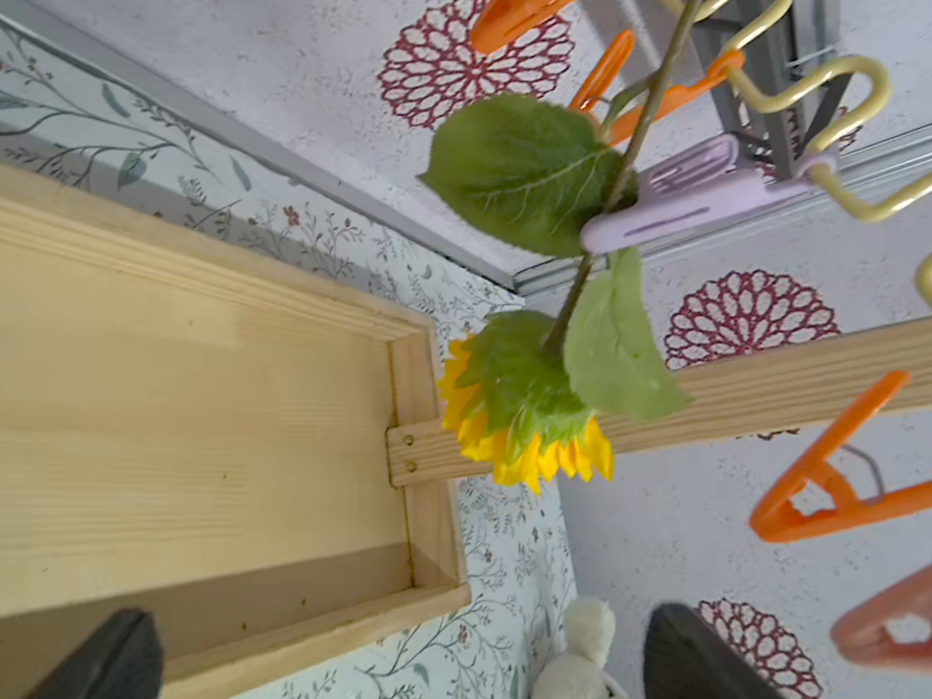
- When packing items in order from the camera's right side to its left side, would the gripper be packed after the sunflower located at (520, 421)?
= yes
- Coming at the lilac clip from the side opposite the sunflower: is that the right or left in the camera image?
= right
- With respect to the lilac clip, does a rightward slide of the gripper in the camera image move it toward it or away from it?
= toward it
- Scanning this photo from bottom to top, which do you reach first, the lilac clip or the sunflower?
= the sunflower
